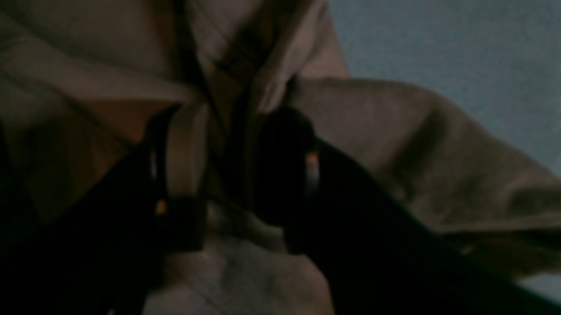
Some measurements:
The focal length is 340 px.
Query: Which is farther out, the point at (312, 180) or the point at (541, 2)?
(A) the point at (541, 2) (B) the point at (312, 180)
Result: A
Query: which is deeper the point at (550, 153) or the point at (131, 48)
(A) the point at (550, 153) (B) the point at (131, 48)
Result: A
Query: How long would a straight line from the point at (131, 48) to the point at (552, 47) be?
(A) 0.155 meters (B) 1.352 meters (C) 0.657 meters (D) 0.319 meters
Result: A
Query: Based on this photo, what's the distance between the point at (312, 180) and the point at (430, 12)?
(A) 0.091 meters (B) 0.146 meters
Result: A
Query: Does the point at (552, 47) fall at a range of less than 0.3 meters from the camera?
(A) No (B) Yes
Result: B
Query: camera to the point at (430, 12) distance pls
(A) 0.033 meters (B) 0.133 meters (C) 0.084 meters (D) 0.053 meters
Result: B
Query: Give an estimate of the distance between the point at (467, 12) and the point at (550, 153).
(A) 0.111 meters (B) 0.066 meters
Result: B
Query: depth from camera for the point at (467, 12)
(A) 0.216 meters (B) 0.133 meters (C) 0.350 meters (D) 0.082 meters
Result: B
